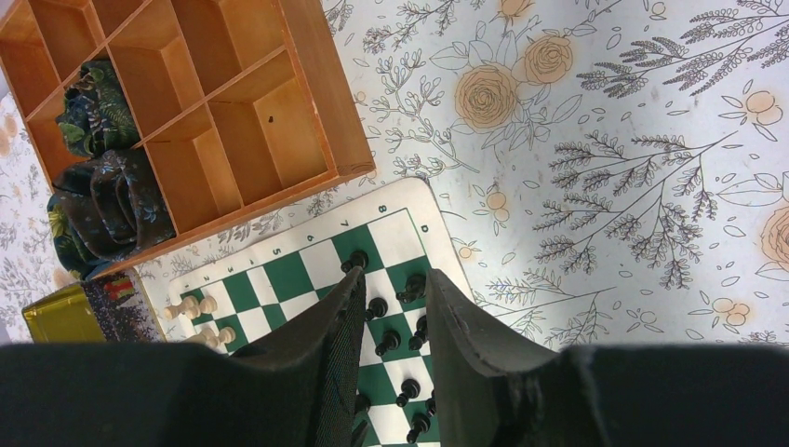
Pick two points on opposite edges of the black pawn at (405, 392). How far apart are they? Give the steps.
True size ~ 2.3 cm
Endpoints: (395, 403), (417, 381)
Size in pixels = sqrt((417 - 395)**2 + (403 - 381)**2) = 31 px
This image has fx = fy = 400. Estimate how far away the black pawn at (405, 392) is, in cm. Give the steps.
Depth = focal length * true size / size in pixels = 400 * 2.3 / 31 = 29.7 cm
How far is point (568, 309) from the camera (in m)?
0.26
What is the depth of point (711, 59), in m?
0.20
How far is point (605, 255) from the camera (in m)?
0.24
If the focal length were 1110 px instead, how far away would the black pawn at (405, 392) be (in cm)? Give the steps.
Depth = focal length * true size / size in pixels = 1110 * 2.3 / 31 = 82.4 cm
